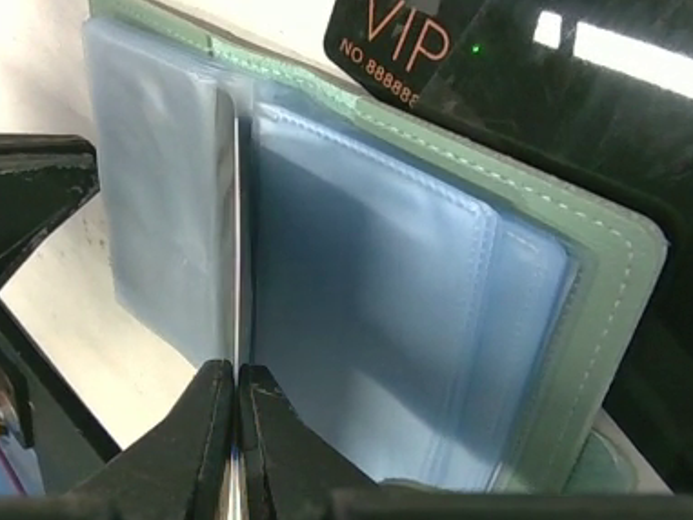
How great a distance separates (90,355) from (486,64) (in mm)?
244

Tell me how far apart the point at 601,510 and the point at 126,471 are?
0.209 ft

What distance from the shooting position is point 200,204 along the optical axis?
0.567ft

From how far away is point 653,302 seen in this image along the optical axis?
0.368 ft

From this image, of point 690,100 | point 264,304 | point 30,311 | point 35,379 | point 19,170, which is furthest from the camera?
point 35,379

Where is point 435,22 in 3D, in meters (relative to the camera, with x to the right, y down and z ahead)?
(0.014, -0.039, 0.121)

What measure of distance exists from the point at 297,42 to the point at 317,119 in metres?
0.020

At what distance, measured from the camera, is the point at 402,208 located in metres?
0.126

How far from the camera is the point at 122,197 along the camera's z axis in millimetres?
200

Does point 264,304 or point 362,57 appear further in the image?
point 264,304

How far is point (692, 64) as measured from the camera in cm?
9.7

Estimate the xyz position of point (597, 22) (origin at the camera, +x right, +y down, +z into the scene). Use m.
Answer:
(0.034, -0.032, 0.103)

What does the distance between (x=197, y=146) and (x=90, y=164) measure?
0.208ft

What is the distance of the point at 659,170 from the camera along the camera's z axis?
10.5cm

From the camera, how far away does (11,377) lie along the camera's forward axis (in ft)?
1.307

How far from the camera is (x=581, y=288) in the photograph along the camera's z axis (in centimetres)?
11.3

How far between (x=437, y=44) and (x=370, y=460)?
0.299 feet

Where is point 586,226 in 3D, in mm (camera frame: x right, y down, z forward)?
(34, -5, 109)

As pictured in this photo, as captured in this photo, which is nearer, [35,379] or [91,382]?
[91,382]

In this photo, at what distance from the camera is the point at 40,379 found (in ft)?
1.271

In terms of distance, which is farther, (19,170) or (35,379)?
(35,379)

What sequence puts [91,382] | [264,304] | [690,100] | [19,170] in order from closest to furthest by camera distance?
1. [690,100]
2. [264,304]
3. [19,170]
4. [91,382]

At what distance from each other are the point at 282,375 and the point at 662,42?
10.9 centimetres
